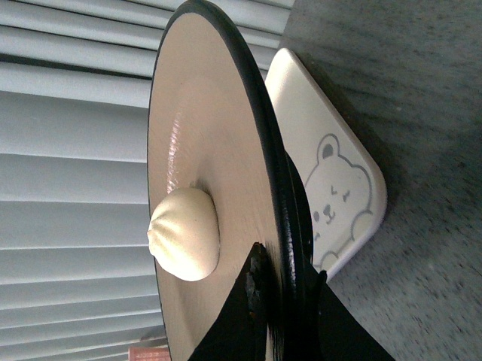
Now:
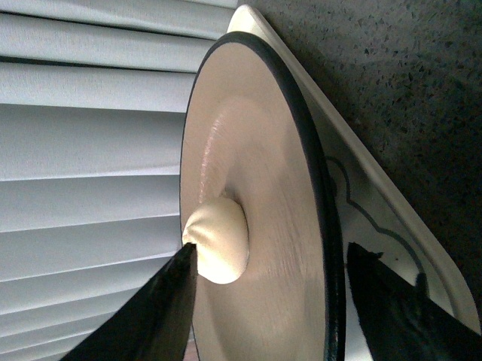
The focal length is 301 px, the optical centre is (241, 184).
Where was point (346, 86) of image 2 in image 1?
[340, 94]
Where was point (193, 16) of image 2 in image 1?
hidden
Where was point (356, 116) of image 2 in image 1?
[344, 109]
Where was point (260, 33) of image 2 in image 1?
[294, 65]
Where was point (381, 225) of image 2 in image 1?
[352, 161]
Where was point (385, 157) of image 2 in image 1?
[356, 128]
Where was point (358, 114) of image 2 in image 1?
[345, 108]
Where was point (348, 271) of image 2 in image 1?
on the gripper
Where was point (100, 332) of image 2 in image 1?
on the gripper
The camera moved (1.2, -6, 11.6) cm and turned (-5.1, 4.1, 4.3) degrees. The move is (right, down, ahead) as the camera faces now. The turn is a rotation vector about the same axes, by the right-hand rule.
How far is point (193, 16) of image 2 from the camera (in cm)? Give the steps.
In image 1: hidden, so can't triangulate
Estimated depth ≈ 27.4 cm
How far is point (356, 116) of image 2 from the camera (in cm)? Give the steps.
In image 1: (344, 109)
Lens distortion: small
Without the rotation = (344, 109) rotated by (5.1, -4.1, -4.3) degrees = (316, 75)
Parallax in y = 75 − 116 = -41 px
Pixels from centre = 75 − 184 = -109 px
Depth = (focal length × move down − pixels from centre × move ahead) / parallax = (301 × (-6) − (-109) × 11.6) / (-41) = (-1806 − (-1264.4)) / (-41) = -541.6 / (-41) = 13.2 cm
